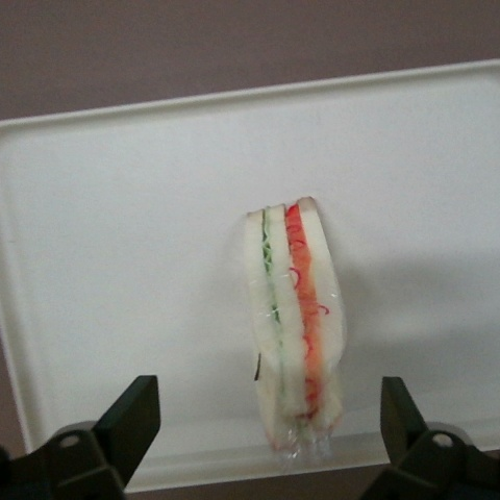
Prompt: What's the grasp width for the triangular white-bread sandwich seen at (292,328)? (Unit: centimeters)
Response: 5.0 cm.

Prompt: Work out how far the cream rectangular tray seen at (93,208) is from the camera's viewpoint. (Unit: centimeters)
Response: 27.3 cm.

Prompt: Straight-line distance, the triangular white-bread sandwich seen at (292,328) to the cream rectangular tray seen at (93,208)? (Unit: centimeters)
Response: 16.4 cm.

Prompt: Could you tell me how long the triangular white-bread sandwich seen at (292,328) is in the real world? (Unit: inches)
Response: 5.6 in.

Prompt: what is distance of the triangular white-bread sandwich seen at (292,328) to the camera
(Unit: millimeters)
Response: 216 mm.

